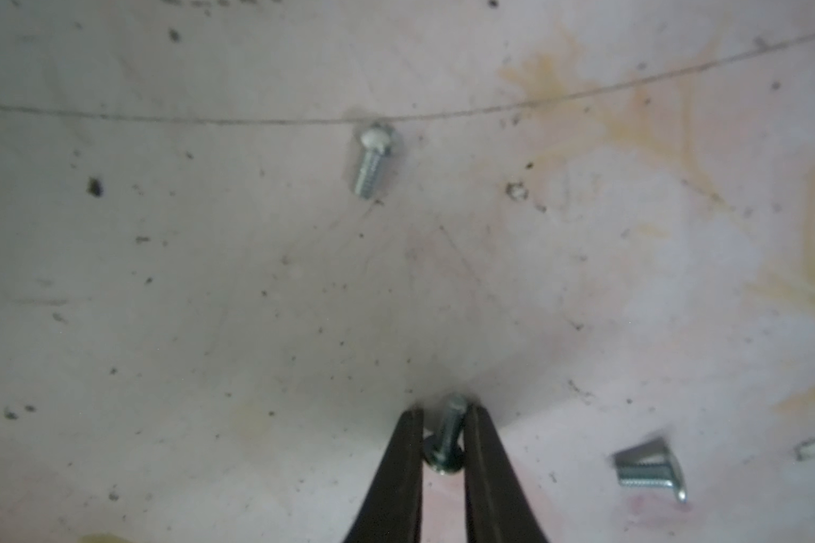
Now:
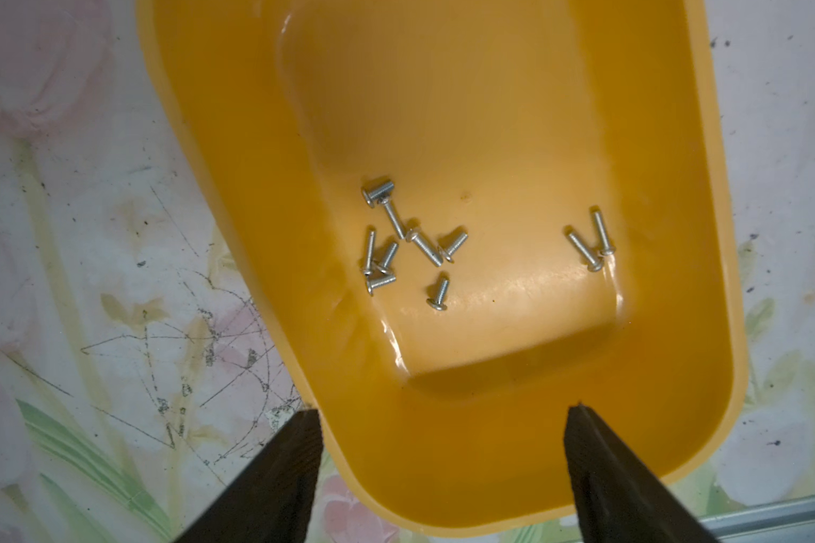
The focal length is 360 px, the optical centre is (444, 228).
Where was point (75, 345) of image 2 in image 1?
out of view
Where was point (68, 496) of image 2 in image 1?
out of view
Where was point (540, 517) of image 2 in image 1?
out of view
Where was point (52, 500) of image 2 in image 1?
out of view
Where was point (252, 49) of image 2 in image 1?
out of view
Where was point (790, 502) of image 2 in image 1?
out of view
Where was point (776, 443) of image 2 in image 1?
out of view
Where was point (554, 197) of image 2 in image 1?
out of view
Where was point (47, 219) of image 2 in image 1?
out of view
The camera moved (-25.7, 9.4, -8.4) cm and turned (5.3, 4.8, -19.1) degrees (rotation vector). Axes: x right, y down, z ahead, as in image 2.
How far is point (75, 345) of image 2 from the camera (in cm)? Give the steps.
In image 1: out of view, so can't triangulate
Depth by eye ≈ 21.1 cm
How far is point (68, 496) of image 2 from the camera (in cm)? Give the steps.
In image 1: out of view, so can't triangulate
Depth by eye ≈ 24.0 cm
